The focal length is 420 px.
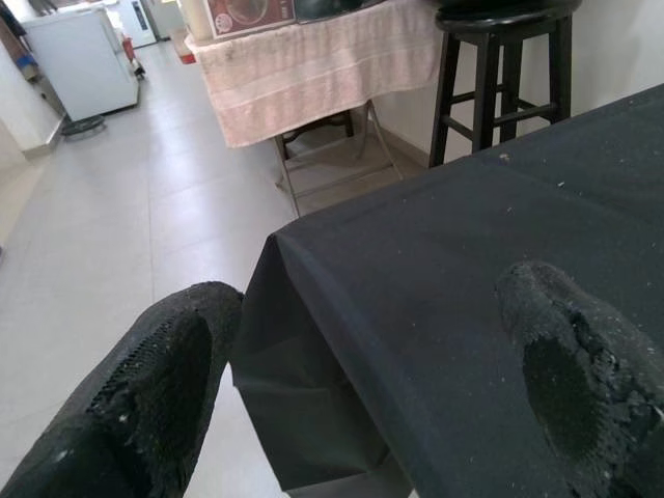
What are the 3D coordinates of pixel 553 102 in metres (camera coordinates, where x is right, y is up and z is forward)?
(0.471, 0.313, 0.901)

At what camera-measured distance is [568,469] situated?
2.88 inches

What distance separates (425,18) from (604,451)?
1.13 m

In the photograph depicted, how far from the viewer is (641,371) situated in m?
0.06

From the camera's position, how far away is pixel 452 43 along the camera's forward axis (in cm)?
91.3

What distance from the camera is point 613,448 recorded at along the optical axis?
0.210 feet

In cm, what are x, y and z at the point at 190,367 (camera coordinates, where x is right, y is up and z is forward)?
(-2.6, -2.2, 7.6)

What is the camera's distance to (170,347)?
0.07m

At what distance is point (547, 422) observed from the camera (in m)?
0.08

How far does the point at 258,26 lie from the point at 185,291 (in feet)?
3.23

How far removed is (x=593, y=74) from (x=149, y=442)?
1.12 m

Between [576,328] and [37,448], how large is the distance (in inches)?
3.31

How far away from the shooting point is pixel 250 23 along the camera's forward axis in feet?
3.01

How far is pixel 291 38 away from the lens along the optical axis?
92.3cm

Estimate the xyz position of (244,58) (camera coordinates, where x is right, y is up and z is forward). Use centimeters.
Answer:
(-19.4, 41.1, 91.0)

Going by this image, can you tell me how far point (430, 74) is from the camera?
3.582 feet

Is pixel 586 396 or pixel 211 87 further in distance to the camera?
pixel 211 87

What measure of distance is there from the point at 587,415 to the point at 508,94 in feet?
3.45

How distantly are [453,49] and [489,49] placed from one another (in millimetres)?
133

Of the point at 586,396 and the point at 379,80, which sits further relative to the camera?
the point at 379,80

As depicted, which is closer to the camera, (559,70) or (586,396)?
(586,396)
